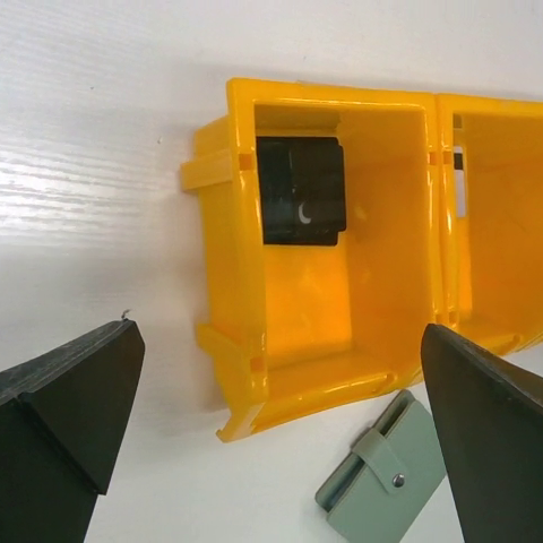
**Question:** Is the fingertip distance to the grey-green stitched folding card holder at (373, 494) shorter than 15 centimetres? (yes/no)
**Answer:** No.

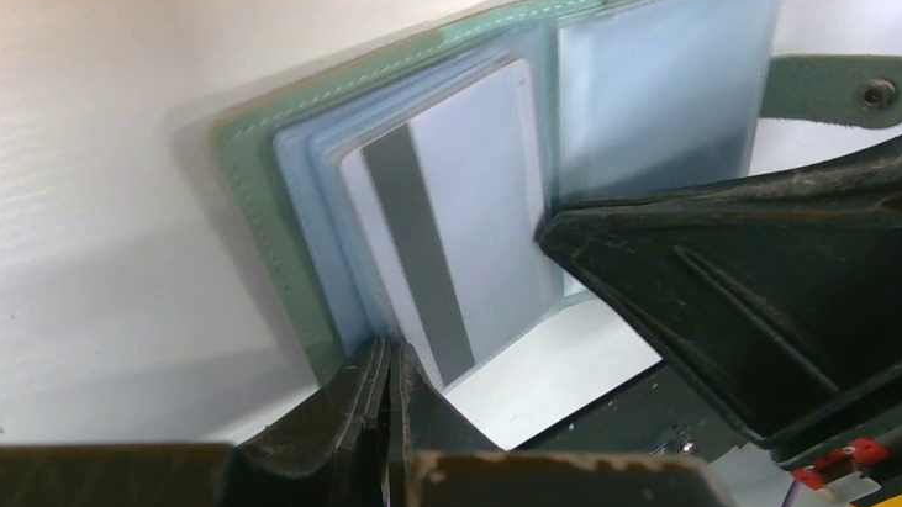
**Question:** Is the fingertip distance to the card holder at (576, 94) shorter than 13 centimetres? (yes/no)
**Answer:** Yes.

